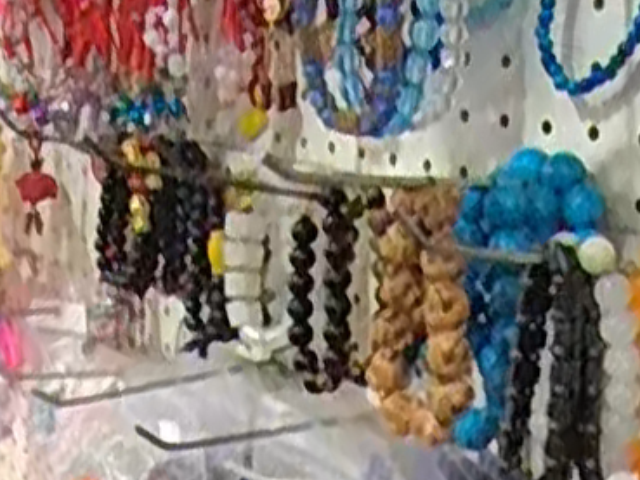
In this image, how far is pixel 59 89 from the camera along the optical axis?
0.69 metres

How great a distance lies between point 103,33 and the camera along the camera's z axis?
0.71m

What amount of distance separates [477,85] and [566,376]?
0.18 m

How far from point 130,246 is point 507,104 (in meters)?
0.25

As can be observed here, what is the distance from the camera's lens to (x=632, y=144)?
18.00 inches

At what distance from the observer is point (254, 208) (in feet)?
1.96

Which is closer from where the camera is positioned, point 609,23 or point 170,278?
point 609,23

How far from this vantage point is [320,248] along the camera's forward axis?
1.704 feet

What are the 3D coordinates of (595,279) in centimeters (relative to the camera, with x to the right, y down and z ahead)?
(8.9, 1.3, 38.9)

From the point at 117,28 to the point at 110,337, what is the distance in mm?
191

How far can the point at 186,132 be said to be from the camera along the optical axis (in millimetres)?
677

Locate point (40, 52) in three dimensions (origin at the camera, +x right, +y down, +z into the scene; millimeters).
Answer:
(-168, -113, 728)

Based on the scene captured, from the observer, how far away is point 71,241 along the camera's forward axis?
34.75 inches

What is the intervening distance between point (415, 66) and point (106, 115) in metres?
0.38

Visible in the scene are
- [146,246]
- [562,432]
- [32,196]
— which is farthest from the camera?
[32,196]

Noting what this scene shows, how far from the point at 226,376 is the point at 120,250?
9.8 centimetres

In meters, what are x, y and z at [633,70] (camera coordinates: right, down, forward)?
(0.117, -0.063, 0.449)

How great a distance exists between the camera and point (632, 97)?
45.3 centimetres

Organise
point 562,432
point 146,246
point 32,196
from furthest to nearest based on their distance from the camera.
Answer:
1. point 32,196
2. point 146,246
3. point 562,432

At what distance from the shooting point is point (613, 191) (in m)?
0.47

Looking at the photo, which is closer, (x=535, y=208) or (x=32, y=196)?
(x=535, y=208)

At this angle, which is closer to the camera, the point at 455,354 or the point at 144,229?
the point at 455,354

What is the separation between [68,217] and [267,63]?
0.31 meters
